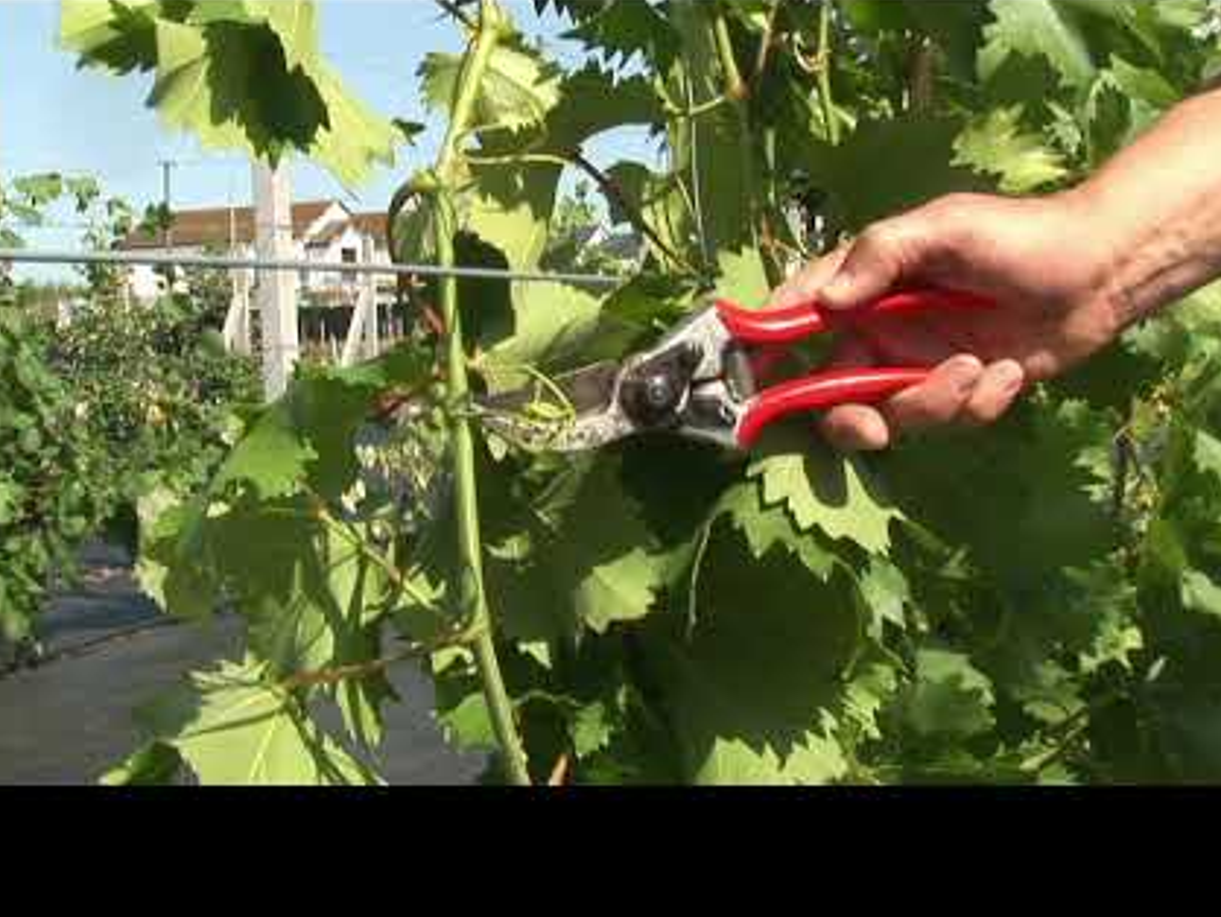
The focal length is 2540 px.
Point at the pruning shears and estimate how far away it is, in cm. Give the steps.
Position in the image: (717, 378)
Endpoints: (489, 424), (991, 302)
Span in pixels = √((991 - 489)² + (424 - 302)²) = 517 px
Actual span ≈ 19.1 cm
Depth = focal length · actual span / span in pixels = 2540 · 19.1 / 517 = 93.8 cm
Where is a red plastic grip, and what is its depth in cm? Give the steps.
Position in the image: (828, 319)
Endpoints: (725, 325), (988, 299)
Span in pixels = √((988 - 725)² + (325 - 299)²) = 264 px
Actual span ≈ 9.8 cm
Depth = focal length · actual span / span in pixels = 2540 · 9.8 / 264 = 94.3 cm
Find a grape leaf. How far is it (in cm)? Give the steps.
Position in the image: (235, 74)
Endpoints: (65, 1), (392, 144)
Span in pixels = √((392 - 65)² + (144 - 1)²) = 357 px
Actual span ≈ 13.5 cm
Depth = focal length · actual span / span in pixels = 2540 · 13.5 / 357 = 96.1 cm
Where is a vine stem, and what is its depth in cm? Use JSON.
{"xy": [460, 395], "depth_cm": 95.3}
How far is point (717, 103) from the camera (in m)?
1.049
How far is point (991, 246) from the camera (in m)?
0.925
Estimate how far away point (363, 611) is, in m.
1.006
